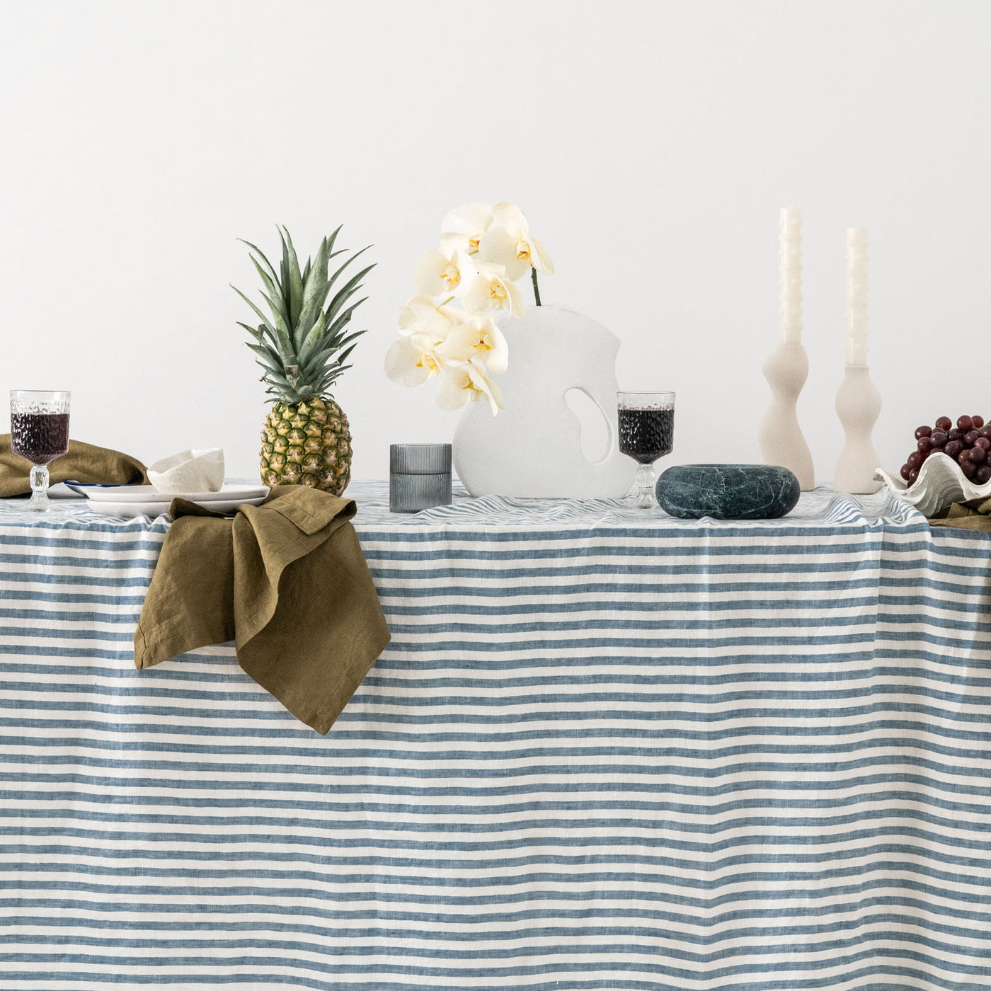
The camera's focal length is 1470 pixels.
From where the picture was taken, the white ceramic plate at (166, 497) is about 162cm away.
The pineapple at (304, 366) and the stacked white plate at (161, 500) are 27cm apart.
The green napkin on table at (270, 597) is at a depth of 152cm.
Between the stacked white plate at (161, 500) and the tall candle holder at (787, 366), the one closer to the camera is the stacked white plate.
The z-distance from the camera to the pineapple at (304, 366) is 179cm.
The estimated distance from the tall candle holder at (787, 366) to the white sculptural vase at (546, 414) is 36cm.
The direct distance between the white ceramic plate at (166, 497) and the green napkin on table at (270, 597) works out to 20cm.
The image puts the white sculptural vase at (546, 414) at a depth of 188cm.
